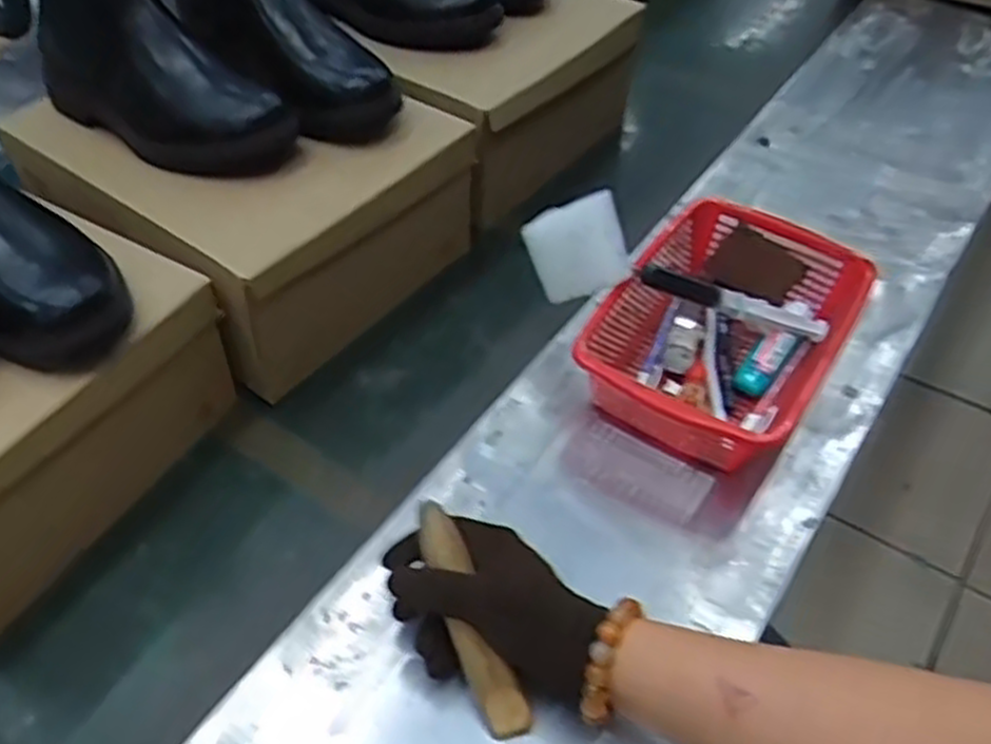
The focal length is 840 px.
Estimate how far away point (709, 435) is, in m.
0.59
